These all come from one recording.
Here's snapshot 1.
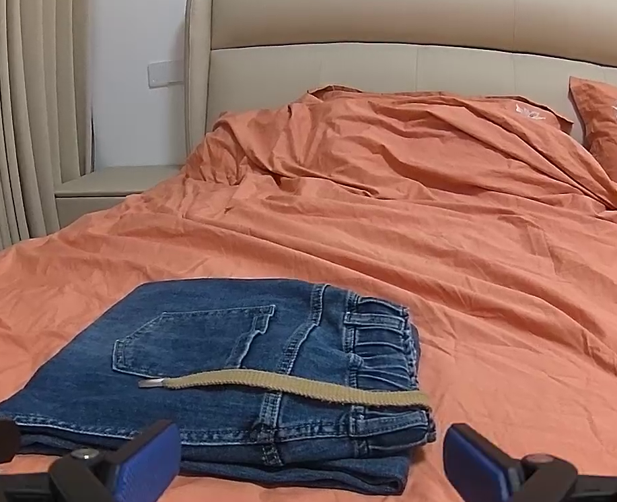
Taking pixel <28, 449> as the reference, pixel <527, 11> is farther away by 0.932 m.
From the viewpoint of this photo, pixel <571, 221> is 0.847 m away.
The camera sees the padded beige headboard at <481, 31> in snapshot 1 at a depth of 1.314 m.
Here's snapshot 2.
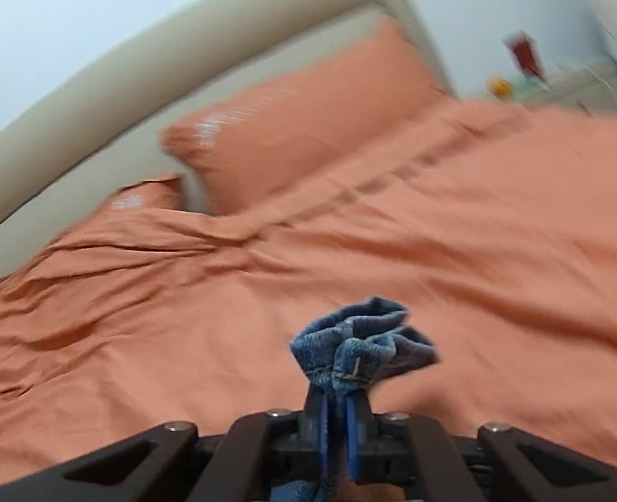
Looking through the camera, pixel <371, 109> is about 1.034 m away.
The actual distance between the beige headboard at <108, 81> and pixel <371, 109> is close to 0.760 m.
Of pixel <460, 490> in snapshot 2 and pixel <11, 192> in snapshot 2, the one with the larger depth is pixel <11, 192> in snapshot 2.
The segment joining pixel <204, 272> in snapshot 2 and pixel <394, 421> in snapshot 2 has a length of 0.758 m.
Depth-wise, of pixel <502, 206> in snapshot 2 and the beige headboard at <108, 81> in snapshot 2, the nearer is pixel <502, 206> in snapshot 2.
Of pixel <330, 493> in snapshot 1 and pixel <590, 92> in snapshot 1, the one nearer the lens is pixel <330, 493> in snapshot 1.
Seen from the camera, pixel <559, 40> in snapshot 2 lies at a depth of 1.416 m.
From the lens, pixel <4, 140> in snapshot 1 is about 1.351 m away.
